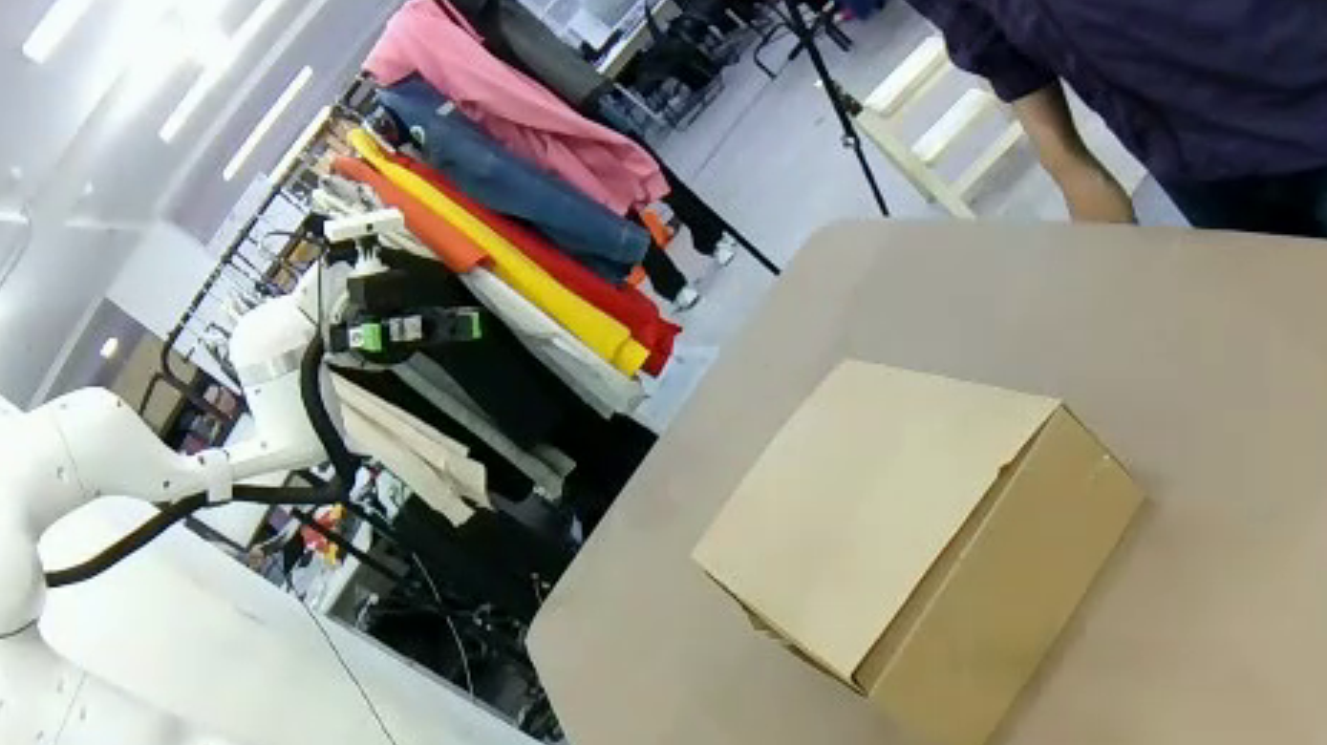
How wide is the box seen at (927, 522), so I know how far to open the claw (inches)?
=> 7.2
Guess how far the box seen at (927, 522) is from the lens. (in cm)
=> 53.3
